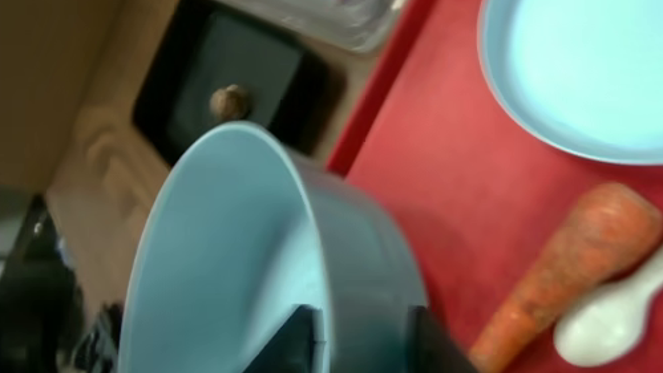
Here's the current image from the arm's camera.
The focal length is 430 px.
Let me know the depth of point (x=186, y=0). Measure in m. about 0.527m
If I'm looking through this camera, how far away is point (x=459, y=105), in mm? about 298mm
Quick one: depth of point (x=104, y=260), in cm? about 63.0cm
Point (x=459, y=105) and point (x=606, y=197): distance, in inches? about 4.9in
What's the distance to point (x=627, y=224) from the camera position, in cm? about 19.0cm
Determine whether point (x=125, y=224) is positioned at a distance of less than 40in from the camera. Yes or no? yes
